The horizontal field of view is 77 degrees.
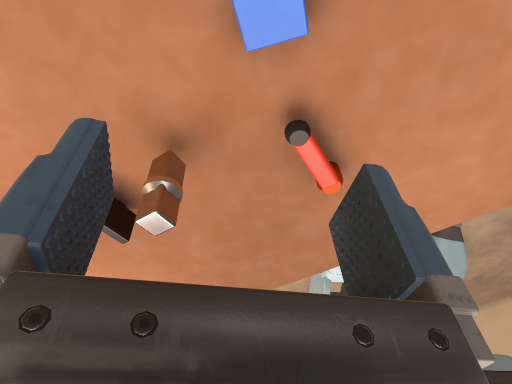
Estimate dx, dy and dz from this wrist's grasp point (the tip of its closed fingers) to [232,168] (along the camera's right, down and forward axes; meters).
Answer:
(-0.024, -0.028, 0.314)

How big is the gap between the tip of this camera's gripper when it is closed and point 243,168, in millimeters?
316

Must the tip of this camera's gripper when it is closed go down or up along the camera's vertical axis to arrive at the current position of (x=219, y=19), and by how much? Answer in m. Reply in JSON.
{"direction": "up", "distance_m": 0.163}

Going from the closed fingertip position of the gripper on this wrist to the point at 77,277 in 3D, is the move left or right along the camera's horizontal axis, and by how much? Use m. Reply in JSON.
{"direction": "left", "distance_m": 0.026}

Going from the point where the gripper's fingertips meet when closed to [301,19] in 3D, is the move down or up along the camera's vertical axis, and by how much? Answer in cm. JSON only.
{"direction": "up", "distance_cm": 14.9}

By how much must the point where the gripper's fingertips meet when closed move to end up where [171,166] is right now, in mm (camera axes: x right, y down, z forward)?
(-87, -24, 235)

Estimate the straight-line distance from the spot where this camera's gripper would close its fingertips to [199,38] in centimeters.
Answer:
25.0

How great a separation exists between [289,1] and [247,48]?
53 millimetres

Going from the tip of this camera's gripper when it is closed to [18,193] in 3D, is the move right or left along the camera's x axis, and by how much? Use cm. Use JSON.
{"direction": "left", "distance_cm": 5.0}

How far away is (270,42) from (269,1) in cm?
3.4

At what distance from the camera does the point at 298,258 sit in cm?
60.5

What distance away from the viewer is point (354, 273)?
0.400 feet

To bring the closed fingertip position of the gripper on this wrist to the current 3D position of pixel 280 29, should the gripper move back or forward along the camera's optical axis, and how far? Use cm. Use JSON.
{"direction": "forward", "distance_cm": 16.1}

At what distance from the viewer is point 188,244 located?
559 mm

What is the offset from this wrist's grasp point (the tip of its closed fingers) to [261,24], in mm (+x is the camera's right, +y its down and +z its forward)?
(13, -145, 158)

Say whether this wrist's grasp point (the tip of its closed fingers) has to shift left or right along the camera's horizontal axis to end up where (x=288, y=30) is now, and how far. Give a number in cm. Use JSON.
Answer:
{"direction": "right", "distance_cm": 3.8}

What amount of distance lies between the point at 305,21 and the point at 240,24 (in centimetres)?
5.8

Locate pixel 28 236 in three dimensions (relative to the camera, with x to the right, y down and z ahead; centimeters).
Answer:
(-5.1, 1.0, 7.3)

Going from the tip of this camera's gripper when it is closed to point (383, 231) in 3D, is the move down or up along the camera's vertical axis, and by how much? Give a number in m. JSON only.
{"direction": "down", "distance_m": 0.018}

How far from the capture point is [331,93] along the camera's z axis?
0.374 meters
